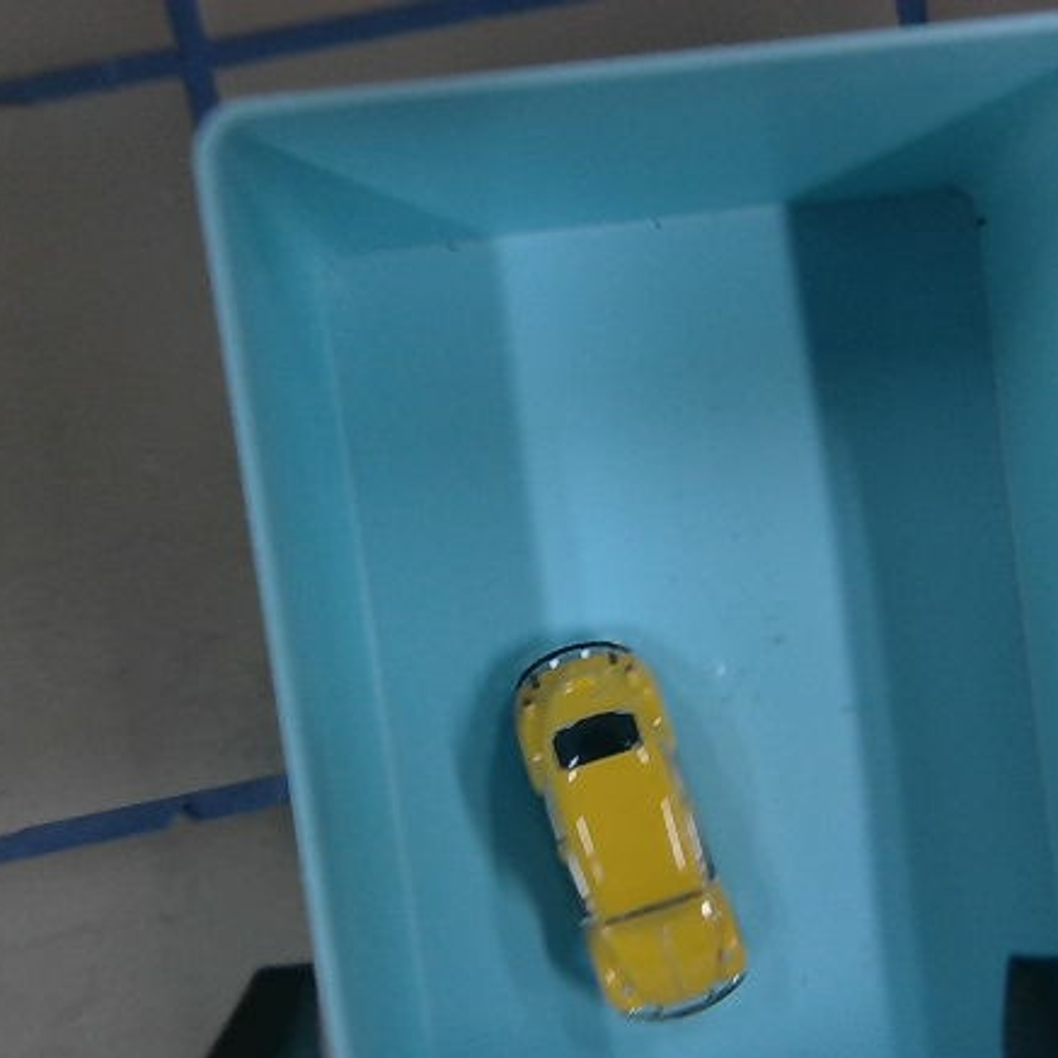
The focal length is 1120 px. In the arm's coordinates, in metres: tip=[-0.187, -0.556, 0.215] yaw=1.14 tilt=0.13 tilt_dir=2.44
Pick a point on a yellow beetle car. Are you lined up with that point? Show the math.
Yellow beetle car: at (628, 824)
Where the gripper would land: (594, 798)
Error right in the image ~ 0.010 m
Error up in the image ~ -0.009 m
Image right, in the arm's axes = (cos(yaw), sin(yaw)) = (cos(1.14), sin(1.14)) = (0.418, 0.909)
Image up, in the arm's axes = (-sin(yaw), cos(yaw)) = (-0.909, 0.418)
Move = error right * image right + error up * image up = 0.010 * (0.418, 0.909) + (-0.009) * (-0.909, 0.418) = (0.012, 0.005) m
Target = tip + move = (-0.187, -0.556) + (0.012, 0.005) = (-0.175, -0.551) m
Length of the move = sqrt(0.012**2 + 0.005**2) = 0.013 m
Lined up (within 0.02 m)? 0.013 < 0.02, so yes
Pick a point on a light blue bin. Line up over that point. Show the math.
Light blue bin: at (260, 485)
Where the gripper would land: (594, 798)
Error right in the image ~ -0.083 m
Error up in the image ~ 0.086 m
Image right, in the arm's axes = (cos(yaw), sin(yaw)) = (cos(1.14), sin(1.14)) = (0.418, 0.909)
Image up, in the arm's axes = (-sin(yaw), cos(yaw)) = (-0.909, 0.418)
Move = error right * image right + error up * image up = -0.083 * (0.418, 0.909) + 0.086 * (-0.909, 0.418) = (-0.113, -0.039) m
Target = tip + move = (-0.187, -0.556) + (-0.113, -0.039) = (-0.300, -0.595) m
Length of the move = sqrt((-0.113)**2 + (-0.039)**2) = 0.120 m
Lined up before moving (within 0.02 m)? 0.120 >= 0.02, so no
